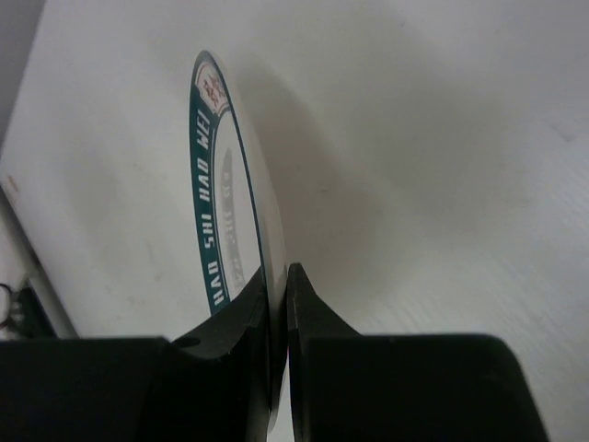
camera to the spot at pixel (349,289) distance pls
Use centimetres. A rough figure will do.

The z-distance from the camera to the spot at pixel (349,289) is 21 cm.

whats closer to the camera the spot at pixel (28,352) or the spot at pixel (317,95)

Comparing how far the spot at pixel (28,352) and the spot at pixel (317,95) are from the camera, the nearer is the spot at pixel (28,352).

The spot at pixel (340,305): how much farther than the spot at pixel (550,29), in centimetres? A rough figure will do.

With the spot at pixel (550,29) set to zero depth, the spot at pixel (340,305) sits at 7 cm.

Tell me which of the spot at pixel (387,108) and the spot at pixel (65,157) sits nearer to the lens.

Comparing how far the spot at pixel (387,108) and the spot at pixel (65,157) are from the camera, the nearer is the spot at pixel (387,108).

Tell me how far it is between the spot at pixel (340,305) and the spot at pixel (349,289). Use centimetres. A rough figure will do.

Straight-line distance, the spot at pixel (340,305) to the spot at pixel (349,289): 1 cm.

